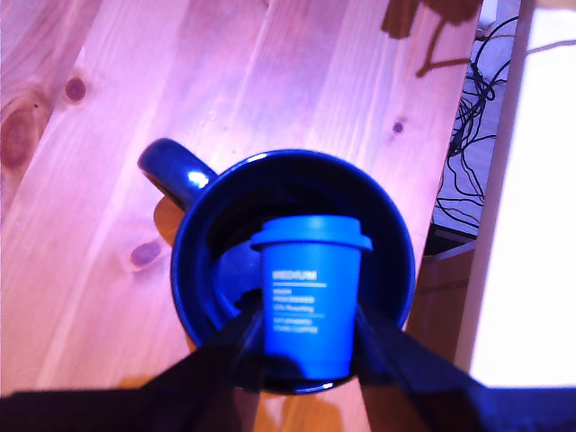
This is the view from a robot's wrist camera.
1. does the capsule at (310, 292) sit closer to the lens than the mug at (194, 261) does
Yes
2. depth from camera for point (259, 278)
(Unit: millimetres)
220 millimetres
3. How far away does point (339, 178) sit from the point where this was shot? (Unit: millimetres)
154 millimetres
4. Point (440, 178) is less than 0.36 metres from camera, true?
Yes
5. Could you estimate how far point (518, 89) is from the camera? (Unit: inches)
10.3 inches
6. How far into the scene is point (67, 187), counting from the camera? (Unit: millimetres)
224 millimetres
